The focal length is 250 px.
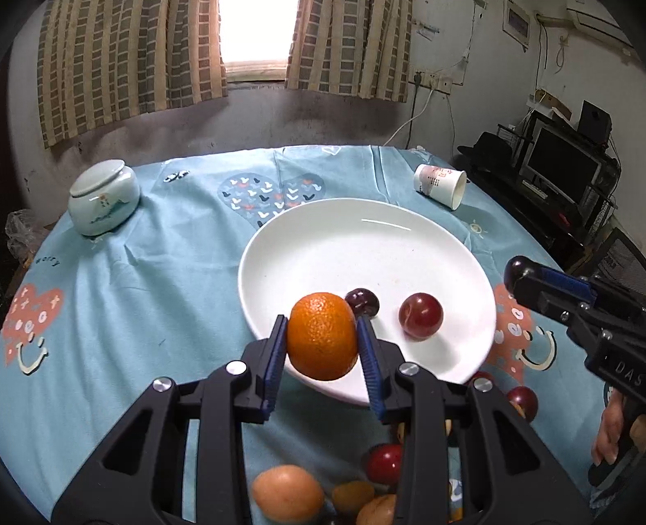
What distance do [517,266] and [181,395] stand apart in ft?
0.60

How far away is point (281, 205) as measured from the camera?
353 millimetres

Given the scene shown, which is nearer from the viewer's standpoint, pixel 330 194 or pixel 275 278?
pixel 275 278

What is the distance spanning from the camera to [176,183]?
1.188 feet

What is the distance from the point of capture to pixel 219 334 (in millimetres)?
197

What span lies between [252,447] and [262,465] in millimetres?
16

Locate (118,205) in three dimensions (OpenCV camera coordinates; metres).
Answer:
(-0.301, -0.082, 0.273)

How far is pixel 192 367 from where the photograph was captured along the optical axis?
17.4cm

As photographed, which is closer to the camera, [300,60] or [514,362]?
[514,362]

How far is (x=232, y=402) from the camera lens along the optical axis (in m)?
0.06

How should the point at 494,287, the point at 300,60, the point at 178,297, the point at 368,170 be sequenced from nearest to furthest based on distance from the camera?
1. the point at 178,297
2. the point at 494,287
3. the point at 368,170
4. the point at 300,60

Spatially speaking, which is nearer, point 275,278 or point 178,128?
point 275,278

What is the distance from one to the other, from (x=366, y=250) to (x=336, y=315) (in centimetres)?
19.2

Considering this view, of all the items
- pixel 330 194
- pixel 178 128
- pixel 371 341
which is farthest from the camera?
pixel 178 128

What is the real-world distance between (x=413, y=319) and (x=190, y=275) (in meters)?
0.22

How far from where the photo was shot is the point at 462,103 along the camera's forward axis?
0.93 meters

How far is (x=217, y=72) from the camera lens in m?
0.62

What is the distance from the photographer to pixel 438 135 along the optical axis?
3.356ft

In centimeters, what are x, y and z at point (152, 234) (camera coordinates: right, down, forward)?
(-22.5, -3.5, 27.6)

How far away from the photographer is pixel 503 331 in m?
0.22

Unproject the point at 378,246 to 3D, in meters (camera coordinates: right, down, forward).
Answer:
(0.067, -0.020, 0.298)

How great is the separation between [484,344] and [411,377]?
15.6cm

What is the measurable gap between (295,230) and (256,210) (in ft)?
0.29
